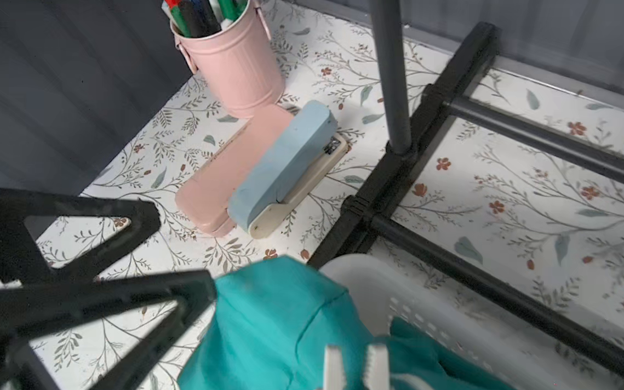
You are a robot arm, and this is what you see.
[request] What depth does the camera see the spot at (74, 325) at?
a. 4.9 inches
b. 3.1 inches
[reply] a
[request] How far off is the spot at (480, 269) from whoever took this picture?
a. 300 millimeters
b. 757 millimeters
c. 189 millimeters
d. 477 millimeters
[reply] a
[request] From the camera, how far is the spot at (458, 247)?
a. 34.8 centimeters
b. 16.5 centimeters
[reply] a
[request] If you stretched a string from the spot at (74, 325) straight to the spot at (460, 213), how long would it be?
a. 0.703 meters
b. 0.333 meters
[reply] b
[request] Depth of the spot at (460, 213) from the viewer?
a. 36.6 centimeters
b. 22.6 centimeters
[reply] a
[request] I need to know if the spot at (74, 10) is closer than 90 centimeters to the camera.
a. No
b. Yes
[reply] b
